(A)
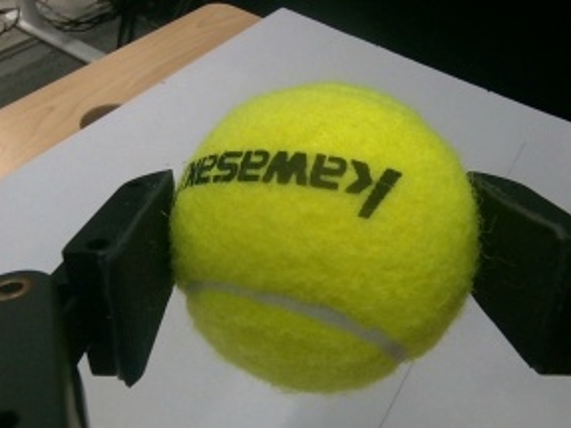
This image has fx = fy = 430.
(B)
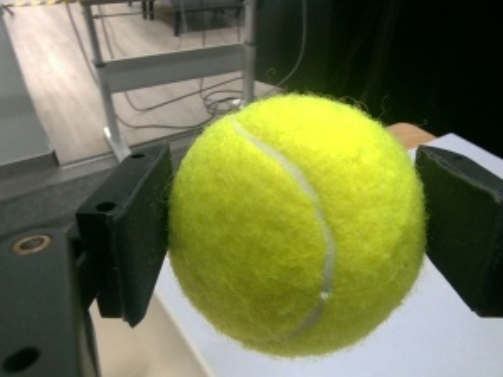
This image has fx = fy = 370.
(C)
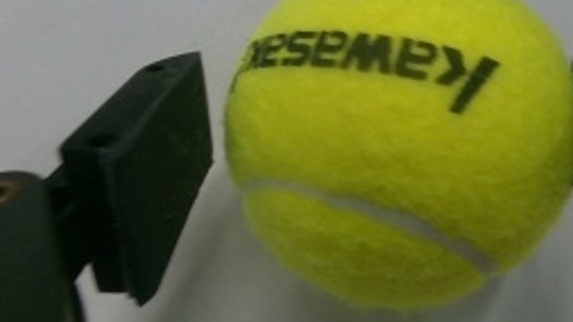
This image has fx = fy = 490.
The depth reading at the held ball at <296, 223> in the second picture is 3.2 in.
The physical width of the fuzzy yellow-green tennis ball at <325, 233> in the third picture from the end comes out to 2.5 in.
